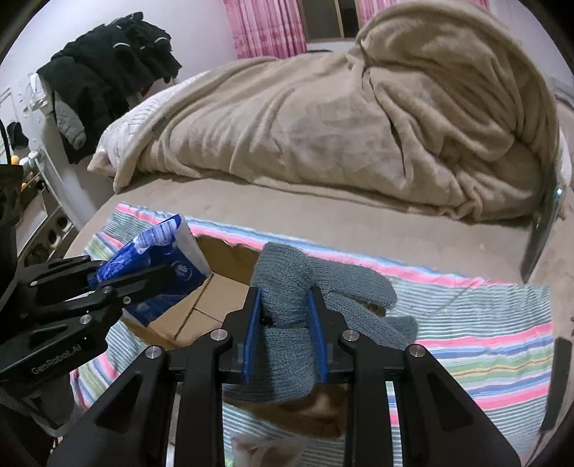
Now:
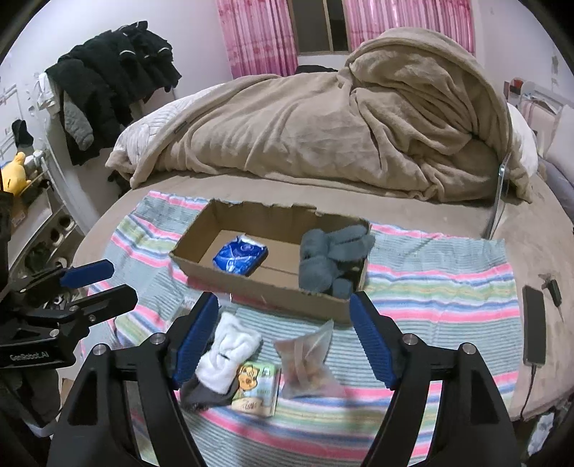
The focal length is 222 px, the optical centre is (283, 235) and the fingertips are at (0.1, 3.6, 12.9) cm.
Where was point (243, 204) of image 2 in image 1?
[202, 239]
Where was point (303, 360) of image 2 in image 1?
out of view
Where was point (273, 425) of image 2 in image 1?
out of view
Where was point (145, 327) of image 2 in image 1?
[103, 379]
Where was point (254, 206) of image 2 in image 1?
[215, 242]
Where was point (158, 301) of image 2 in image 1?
[115, 353]
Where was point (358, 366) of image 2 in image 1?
out of view
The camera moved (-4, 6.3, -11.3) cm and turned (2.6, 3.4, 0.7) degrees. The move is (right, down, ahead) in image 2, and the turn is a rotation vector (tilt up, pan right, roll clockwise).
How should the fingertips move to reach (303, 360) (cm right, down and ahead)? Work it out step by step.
Same point in image 1: out of view, so can't triangulate
Depth ≈ 19.0 cm
Right of the camera ≈ 1.9 cm
Down from the camera ≈ 12.1 cm
From the fingertips = (right, down, depth) - fingertips = (1.9, 12.1, 19.0) - (0.1, 3.6, 12.9) = (1.8, 8.5, 6.1) cm
Would the fingertips close on that exact spot? no
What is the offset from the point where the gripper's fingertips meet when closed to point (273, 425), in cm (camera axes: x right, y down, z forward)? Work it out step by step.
Same point in image 1: out of view, so can't triangulate
Depth ≈ 17.1 cm
Right of the camera ≈ -1.1 cm
Down from the camera ≈ 20.2 cm
From the fingertips = (right, down, depth) - fingertips = (-1.1, 20.2, 17.1) - (0.1, 3.6, 12.9) = (-1.2, 16.6, 4.2) cm
Would the fingertips close on that exact spot? no
